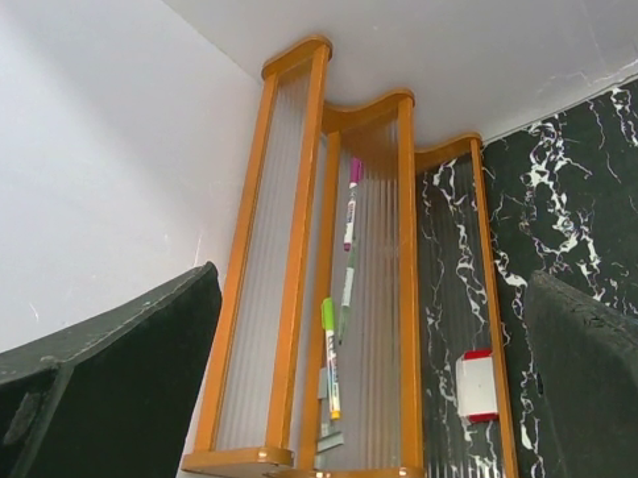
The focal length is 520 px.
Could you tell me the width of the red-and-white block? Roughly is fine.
2 inches
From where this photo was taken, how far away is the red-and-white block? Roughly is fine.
24 inches
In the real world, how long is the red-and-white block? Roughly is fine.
3 inches
